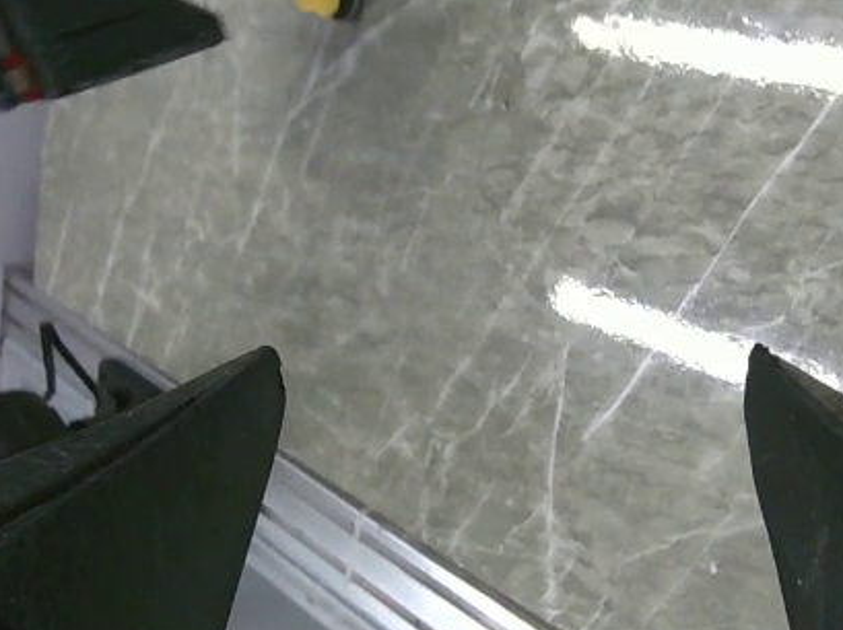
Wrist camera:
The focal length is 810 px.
Is the rail at (460,626) leftward or rightward of the gripper? It may not be in the frame, in which case answer unknown.
left
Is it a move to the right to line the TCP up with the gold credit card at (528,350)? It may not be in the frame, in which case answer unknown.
unknown
